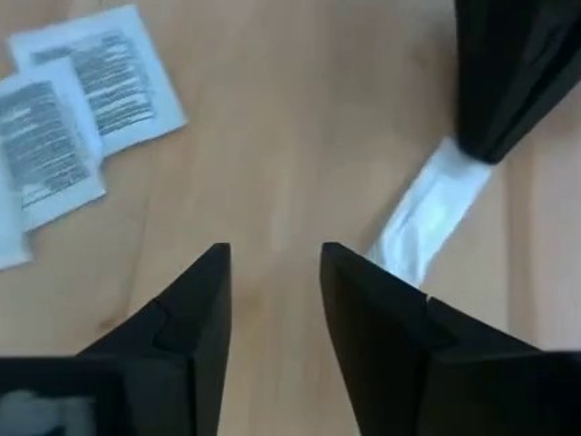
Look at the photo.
If an object at the centre and the white printed packet at (36, 106) were listed from left to right, would the white printed packet at (36, 106) be listed before or after the centre object?
=> before
If a robot mixed up left and right and fetched what it thought was the left one of the thin white packet at (439, 199) and the small white packet at (105, 40) in this image, which would it bring, the thin white packet at (439, 199) or the small white packet at (105, 40)?
=> the thin white packet
Suppose the small white packet at (105, 40) gets towed away from the thin white packet at (439, 199). Which side of the small white packet at (105, 40) is at the front, left or right?
=> left
If you swept your eyes up from the bottom edge of the picture, which of the white printed packet at (36, 106) or the thin white packet at (439, 199) would you come to first?
=> the thin white packet
If the image is read out row by row starting from the top, is the white printed packet at (36, 106) reached before the small white packet at (105, 40)?
=> no
Would a small leftward step of the gripper, as seen by the wrist camera, shrink its side-to-side gap to the white printed packet at (36, 106)?
=> yes
